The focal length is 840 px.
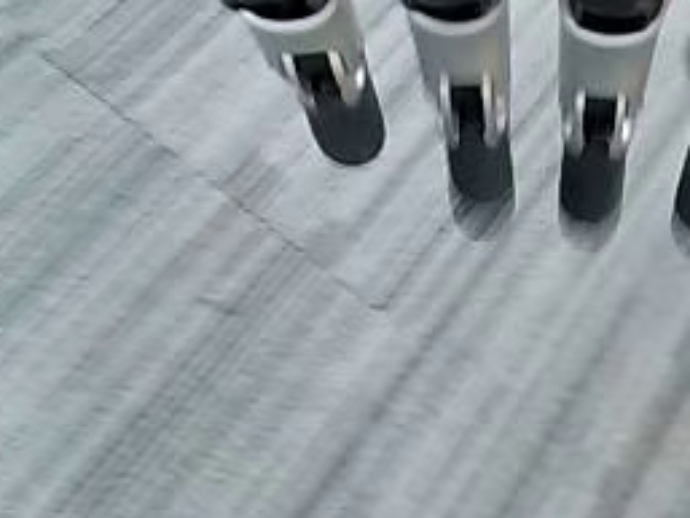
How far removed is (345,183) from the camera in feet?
2.317

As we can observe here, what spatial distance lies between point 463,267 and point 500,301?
0.137ft

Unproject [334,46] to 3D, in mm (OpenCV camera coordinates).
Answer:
(-1, -37, 168)

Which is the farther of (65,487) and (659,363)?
(659,363)

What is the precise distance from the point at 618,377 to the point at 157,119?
1.343ft

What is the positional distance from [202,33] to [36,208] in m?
0.188

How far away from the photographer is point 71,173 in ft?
2.183

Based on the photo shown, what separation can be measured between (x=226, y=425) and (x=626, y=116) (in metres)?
0.488

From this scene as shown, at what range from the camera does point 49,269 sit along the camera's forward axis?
2.085 ft

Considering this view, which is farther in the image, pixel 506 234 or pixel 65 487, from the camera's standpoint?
pixel 506 234

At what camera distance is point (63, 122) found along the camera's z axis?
2.231 ft

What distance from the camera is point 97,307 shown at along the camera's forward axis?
632mm

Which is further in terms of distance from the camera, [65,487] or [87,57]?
[87,57]

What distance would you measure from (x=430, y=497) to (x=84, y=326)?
10.43 inches

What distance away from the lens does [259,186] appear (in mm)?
689

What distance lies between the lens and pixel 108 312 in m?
0.631

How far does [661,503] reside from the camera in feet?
2.139

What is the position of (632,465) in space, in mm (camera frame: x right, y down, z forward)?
(237, 169, 660)

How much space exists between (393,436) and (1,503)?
255mm

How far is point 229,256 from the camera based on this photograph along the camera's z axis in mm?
663

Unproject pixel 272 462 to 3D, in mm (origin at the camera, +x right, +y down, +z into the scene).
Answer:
(-52, 145, 609)
